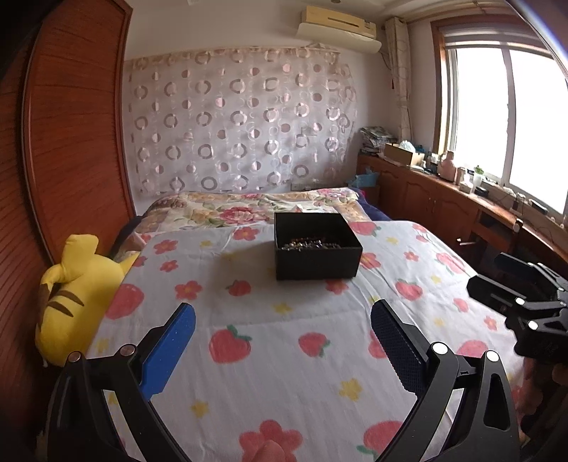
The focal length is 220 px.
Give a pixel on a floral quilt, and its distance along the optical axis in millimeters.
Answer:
[248, 210], 1256 millimeters

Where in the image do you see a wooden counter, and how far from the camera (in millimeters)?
[461, 199], 1051 millimeters

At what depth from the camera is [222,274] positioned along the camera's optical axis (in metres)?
0.334

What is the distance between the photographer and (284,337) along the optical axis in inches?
9.39

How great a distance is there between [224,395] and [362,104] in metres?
2.545

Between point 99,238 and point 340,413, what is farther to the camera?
point 99,238

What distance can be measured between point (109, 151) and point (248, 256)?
1054 millimetres

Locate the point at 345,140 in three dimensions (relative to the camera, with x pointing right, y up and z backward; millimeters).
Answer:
(658, 1064, -2067)

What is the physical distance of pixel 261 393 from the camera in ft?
0.573

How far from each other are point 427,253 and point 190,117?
208.9 centimetres

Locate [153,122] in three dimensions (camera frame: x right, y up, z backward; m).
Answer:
(-1.234, 1.127, -1.573)

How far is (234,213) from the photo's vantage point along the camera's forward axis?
120.1 centimetres

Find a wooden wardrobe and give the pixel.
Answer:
(52, 159)

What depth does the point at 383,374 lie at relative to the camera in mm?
188

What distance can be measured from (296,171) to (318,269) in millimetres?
2002

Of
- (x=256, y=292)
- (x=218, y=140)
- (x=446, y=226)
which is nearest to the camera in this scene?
(x=256, y=292)

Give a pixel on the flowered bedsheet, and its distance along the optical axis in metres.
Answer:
[284, 355], 0.217 metres

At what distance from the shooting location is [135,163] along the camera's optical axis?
1.710m

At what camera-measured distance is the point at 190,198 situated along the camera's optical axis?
130.0cm

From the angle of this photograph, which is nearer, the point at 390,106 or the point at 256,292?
the point at 256,292

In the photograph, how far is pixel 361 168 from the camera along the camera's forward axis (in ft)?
7.107

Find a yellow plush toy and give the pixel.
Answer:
(71, 295)

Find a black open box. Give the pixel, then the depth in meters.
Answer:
[316,256], 0.305 meters
